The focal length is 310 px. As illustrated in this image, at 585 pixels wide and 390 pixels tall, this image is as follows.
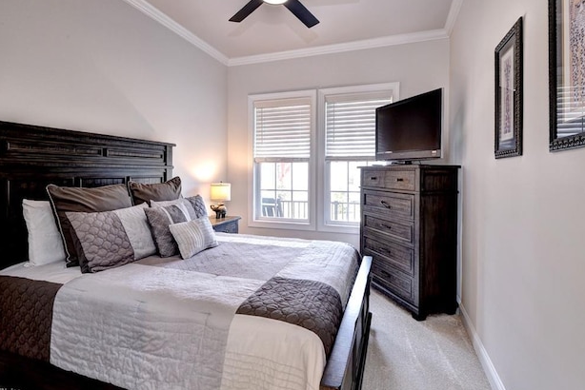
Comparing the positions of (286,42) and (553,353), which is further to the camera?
(286,42)

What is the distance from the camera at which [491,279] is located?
2.01 meters

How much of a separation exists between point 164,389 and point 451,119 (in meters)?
3.52

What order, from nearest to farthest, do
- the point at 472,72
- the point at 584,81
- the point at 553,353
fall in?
the point at 584,81
the point at 553,353
the point at 472,72

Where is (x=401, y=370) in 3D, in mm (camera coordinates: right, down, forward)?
(720, 1160, 2041)

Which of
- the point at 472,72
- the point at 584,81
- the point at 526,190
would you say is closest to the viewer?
the point at 584,81

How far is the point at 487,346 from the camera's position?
204 centimetres

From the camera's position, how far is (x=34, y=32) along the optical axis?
214 cm

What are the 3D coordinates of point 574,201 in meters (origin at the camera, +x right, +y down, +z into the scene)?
(1.00, 0.02, 1.09)

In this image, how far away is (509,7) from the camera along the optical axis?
1.72 metres

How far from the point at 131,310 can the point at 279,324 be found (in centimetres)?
74

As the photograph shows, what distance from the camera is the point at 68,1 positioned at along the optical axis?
7.68 feet

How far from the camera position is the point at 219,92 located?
4.33 meters

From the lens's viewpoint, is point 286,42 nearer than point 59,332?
No

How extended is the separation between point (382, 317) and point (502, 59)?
2.18 metres

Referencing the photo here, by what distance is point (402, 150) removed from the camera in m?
3.21

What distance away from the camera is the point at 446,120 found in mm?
3549

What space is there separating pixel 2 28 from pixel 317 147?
3.11 metres

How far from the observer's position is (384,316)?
9.20ft

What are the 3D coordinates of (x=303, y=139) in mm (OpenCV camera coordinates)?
(150, -765, 4226)

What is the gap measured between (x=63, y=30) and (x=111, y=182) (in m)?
1.18

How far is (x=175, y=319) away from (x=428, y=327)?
7.10 feet

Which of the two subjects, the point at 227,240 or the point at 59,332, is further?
the point at 227,240
